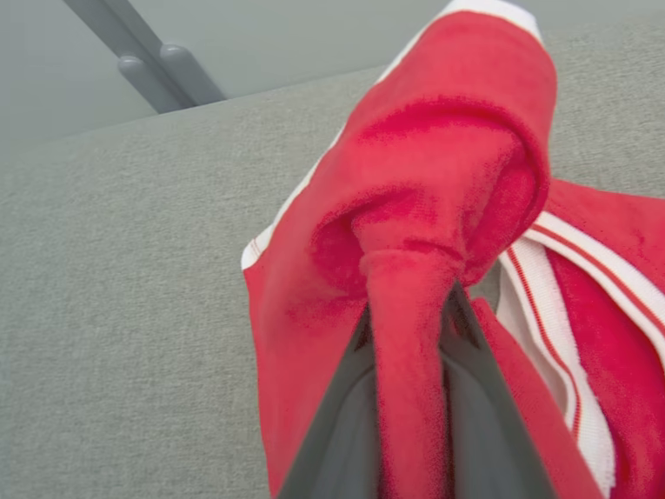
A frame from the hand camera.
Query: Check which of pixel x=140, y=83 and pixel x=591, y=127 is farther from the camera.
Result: pixel x=140, y=83
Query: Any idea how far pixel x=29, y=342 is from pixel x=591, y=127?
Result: 34.3 cm
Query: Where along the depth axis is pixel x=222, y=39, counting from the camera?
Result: 58.4 cm
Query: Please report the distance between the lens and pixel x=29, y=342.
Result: 26.8 cm
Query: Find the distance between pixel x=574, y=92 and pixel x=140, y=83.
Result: 60.6 cm
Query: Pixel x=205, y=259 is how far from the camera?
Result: 25.6 cm
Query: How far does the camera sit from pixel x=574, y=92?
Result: 24.1 cm
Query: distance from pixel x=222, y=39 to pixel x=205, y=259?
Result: 43.7 cm
